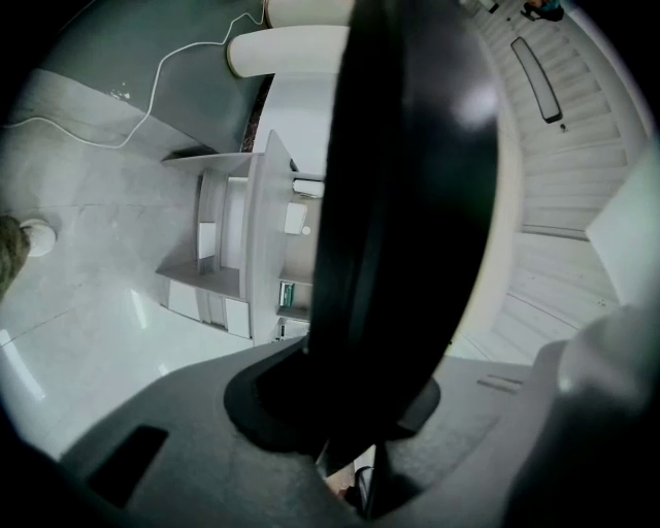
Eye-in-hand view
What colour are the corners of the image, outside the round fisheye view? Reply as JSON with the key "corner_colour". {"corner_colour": "black"}
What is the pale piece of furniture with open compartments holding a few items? A shelving unit
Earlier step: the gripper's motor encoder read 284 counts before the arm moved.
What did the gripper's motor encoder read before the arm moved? The encoder read 284 counts before the arm moved.
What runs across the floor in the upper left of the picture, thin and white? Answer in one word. Cable
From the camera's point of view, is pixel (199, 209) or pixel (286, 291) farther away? pixel (286, 291)
